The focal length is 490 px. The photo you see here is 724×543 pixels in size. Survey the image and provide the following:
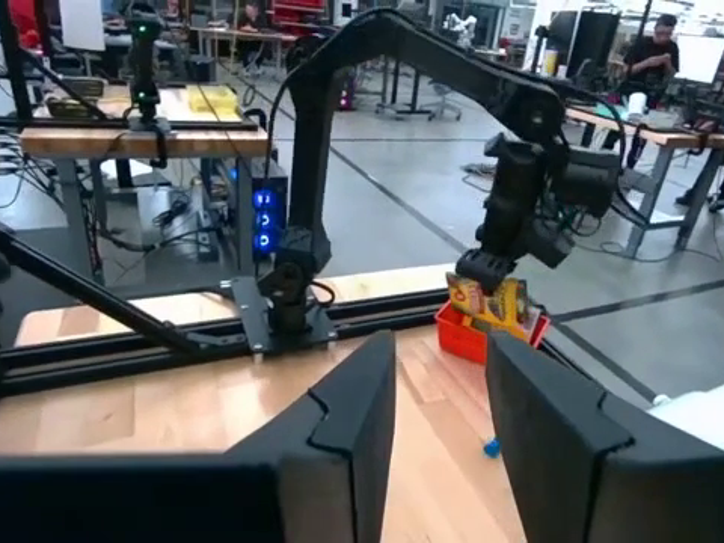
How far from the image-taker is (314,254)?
2.169 ft

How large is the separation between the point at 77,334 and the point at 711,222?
16.186ft

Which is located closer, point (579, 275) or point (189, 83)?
point (189, 83)

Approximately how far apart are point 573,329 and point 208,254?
1.891m

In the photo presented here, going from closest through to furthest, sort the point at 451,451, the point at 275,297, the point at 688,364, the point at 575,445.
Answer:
the point at 575,445 < the point at 451,451 < the point at 275,297 < the point at 688,364

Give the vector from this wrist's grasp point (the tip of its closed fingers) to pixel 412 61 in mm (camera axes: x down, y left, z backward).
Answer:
(-250, -37, -429)

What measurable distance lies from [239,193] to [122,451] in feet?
4.920

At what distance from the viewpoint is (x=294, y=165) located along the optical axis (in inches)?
24.75

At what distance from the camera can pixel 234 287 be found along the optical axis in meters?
0.817

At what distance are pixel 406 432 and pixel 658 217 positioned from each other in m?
3.717

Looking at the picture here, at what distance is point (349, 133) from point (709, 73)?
3.486 meters

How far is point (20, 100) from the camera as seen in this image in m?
1.658

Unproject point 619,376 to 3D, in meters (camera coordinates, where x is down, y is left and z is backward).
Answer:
(0.470, -1.152, -2.109)

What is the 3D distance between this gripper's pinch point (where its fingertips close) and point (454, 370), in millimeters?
628

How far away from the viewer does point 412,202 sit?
12.781 feet

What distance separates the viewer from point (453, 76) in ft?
1.742

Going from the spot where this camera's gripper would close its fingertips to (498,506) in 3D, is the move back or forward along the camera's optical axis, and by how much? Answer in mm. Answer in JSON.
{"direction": "forward", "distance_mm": 404}

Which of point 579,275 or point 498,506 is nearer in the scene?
point 498,506

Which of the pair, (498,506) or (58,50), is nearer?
(498,506)

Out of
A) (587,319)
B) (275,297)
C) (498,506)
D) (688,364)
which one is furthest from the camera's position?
(587,319)

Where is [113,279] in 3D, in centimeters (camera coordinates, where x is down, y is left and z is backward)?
(3.7, 109.7, -226.8)

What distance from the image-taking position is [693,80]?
11.521ft

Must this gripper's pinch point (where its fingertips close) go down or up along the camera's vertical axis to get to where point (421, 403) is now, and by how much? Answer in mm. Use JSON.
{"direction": "down", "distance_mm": 156}

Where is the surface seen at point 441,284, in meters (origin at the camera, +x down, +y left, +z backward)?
(0.024, -0.152, -0.926)

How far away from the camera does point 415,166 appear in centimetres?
480.3

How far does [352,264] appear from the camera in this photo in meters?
2.813

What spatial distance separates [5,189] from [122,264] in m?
0.682
